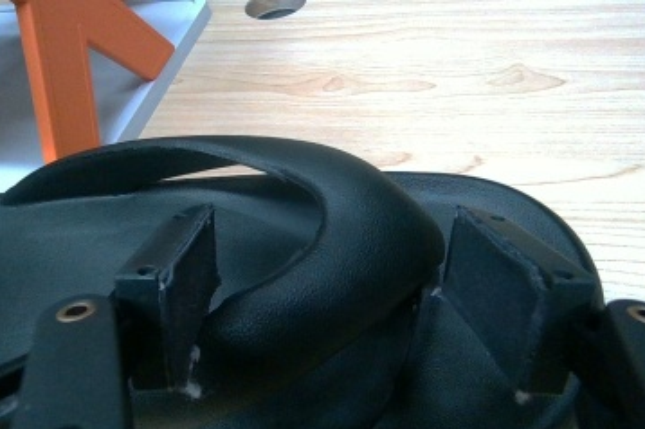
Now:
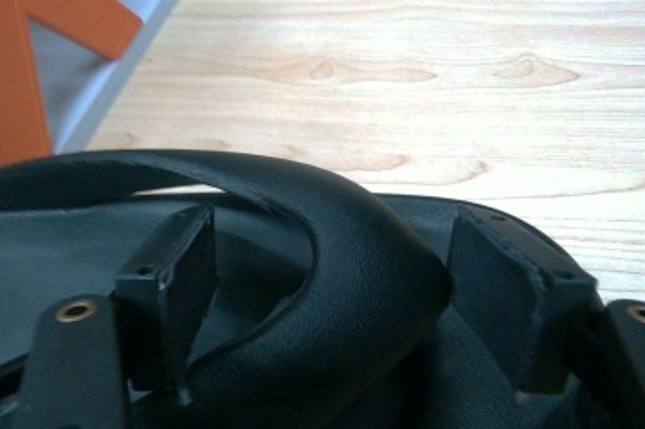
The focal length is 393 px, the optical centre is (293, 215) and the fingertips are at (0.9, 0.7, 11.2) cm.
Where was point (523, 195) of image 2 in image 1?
[514, 183]
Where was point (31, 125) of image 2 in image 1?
[89, 132]
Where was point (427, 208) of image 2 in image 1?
[431, 183]
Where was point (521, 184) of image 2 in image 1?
[512, 174]
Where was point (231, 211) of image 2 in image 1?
[247, 197]
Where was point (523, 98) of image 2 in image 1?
[514, 102]
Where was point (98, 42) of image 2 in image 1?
[139, 65]
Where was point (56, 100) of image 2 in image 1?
[105, 114]
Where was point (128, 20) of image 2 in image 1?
[163, 47]
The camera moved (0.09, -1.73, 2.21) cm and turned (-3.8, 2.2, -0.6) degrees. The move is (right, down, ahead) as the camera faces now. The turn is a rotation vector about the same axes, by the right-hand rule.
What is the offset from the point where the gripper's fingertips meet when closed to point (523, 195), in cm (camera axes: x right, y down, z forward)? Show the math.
Same point in image 1: (514, 183)
Lens distortion: small
Corrected for the turn = (514, 183) rotated by (3.8, -2.2, 0.6) degrees = (497, 160)
Parallax in y = 160 - 195 = -35 px
Pixels from centre = 160 - 215 = -55 px
Depth = (focal length * move down - pixels from centre * move ahead) / parallax = (393 * (-1.73) - (-55) * 2.21) / (-35) = (-679.89 - (-121.55)) / (-35) = -558.34 / (-35) = 16.0 cm
Right of the camera = (x - centre x) * depth / focal length = (523 - 293) * 16.0 / 393 = 9.4 cm
Down from the camera = (y - centre y) * depth / focal length = (195 - 215) * 16.0 / 393 = -0.8 cm
Offset = (right, down, depth) - fingertips = (9.4, -0.8, 16.0) - (0.9, 0.7, 11.2) = (8.5, -1.5, 4.8) cm
Between the fingers? no
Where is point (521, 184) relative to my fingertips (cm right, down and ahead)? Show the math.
Same point in image 1: (512, 174)
Lens distortion: small
Corrected for the turn = (512, 174) rotated by (3.8, -2.2, 0.6) degrees = (495, 151)
Parallax in y = 151 - 184 = -33 px
Pixels from centre = 151 - 215 = -64 px
Depth = (focal length * move down - pixels from centre * move ahead) / parallax = (393 * (-1.73) - (-64) * 2.21) / (-33) = (-679.89 - (-141.44)) / (-33) = -538.45 / (-33) = 16.3 cm
Right of the camera = (x - centre x) * depth / focal length = (521 - 293) * 16.3 / 393 = 9.5 cm
Down from the camera = (y - centre y) * depth / focal length = (184 - 215) * 16.3 / 393 = -1.3 cm
Offset = (right, down, depth) - fingertips = (9.5, -1.3, 16.3) - (0.9, 0.7, 11.2) = (8.6, -2.0, 5.1) cm
Between the fingers? no
